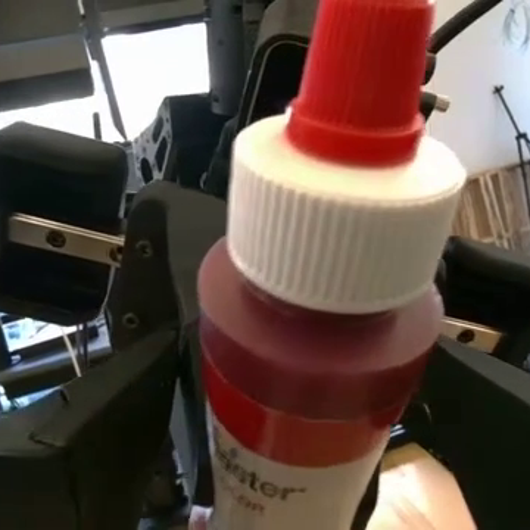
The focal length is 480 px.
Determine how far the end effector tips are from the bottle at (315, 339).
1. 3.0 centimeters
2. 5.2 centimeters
2. 5.2 centimeters
